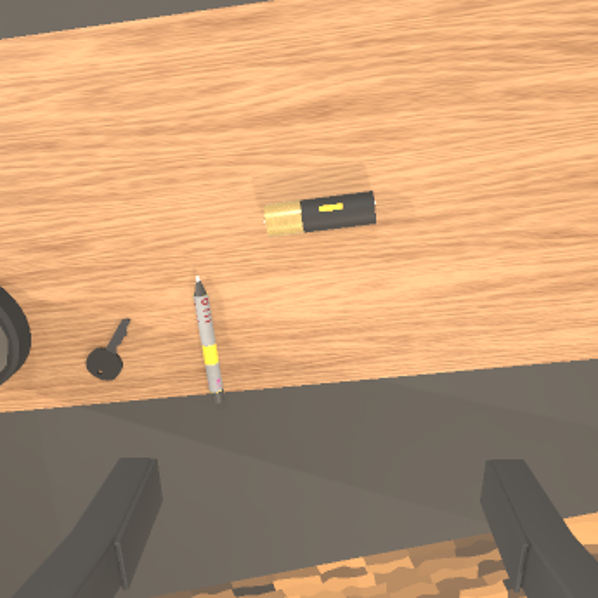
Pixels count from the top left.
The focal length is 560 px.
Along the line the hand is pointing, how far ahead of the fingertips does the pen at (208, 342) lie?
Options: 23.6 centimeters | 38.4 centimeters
23.6 centimeters
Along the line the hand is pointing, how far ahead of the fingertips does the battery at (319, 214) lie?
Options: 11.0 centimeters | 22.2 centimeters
22.2 centimeters
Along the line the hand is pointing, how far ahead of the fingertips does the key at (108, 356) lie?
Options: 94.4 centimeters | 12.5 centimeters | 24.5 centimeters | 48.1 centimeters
24.5 centimeters
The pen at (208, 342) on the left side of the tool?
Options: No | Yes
Yes
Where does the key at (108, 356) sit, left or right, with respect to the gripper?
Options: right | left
left
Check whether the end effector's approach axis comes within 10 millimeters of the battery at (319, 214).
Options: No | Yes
No
